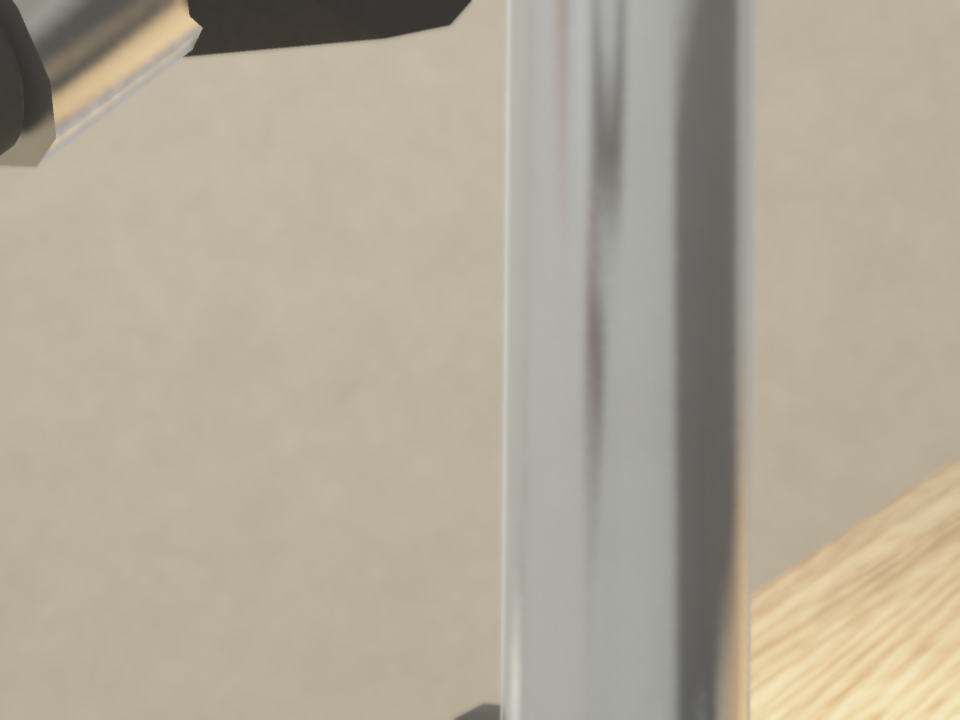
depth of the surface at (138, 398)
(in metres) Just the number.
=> 2.91
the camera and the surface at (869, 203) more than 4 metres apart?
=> No.
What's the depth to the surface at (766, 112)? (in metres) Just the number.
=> 2.96
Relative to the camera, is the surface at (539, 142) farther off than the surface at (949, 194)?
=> No.
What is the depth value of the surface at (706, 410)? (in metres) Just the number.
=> 0.78
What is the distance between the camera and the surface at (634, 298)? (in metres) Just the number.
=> 0.78
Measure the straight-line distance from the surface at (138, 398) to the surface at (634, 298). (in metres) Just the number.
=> 2.17
